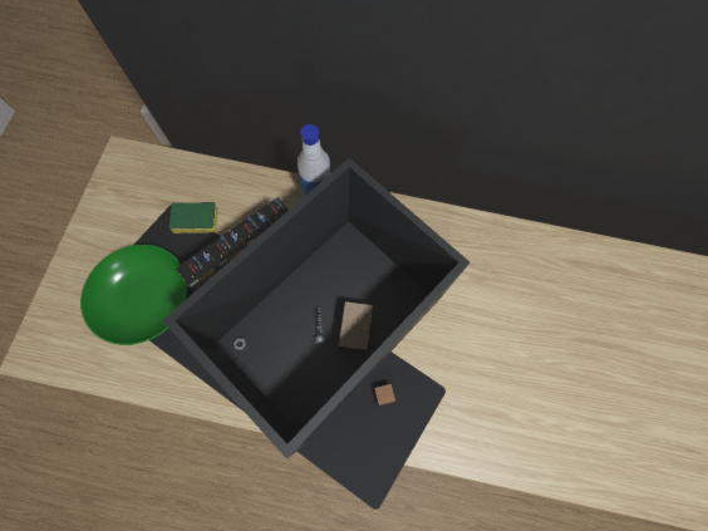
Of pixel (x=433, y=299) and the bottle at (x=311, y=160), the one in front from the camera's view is pixel (x=433, y=299).
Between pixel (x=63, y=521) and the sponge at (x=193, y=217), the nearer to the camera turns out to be the sponge at (x=193, y=217).
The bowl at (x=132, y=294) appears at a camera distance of 86.9 centimetres.
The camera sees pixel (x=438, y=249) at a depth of 69.3 centimetres.
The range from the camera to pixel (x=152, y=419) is 168.1 centimetres.
